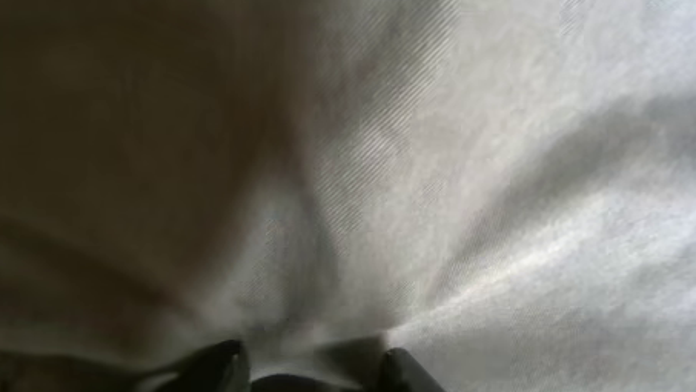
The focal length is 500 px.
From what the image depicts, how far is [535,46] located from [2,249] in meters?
0.10

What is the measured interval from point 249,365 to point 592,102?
0.274 ft

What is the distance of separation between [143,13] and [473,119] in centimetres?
5.8

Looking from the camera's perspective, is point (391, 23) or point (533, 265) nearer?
point (391, 23)

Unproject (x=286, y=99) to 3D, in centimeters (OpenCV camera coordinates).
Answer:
(-1.0, -1.5, 7.9)

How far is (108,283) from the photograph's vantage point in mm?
80

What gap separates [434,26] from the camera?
0.08 m

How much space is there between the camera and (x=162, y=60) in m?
0.07

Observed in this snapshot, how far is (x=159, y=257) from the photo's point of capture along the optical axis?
8.1cm

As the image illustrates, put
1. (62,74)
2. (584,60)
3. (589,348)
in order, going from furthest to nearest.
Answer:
(589,348)
(584,60)
(62,74)

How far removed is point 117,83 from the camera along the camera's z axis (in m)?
0.07

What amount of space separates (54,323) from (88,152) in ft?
0.10

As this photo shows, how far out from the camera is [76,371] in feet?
0.27

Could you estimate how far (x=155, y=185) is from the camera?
0.08 meters

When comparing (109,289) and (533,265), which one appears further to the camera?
(533,265)

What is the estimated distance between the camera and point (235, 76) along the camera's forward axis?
7.6 cm

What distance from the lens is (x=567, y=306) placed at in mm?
114

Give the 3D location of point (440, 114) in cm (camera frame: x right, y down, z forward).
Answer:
(1.6, -1.4, 8.9)

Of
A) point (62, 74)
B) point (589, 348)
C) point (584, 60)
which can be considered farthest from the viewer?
point (589, 348)

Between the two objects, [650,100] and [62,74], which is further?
[650,100]

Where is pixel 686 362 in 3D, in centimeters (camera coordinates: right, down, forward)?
(8.2, 4.0, 12.6)

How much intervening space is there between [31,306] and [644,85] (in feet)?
0.39

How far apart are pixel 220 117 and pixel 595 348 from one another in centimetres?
10.0
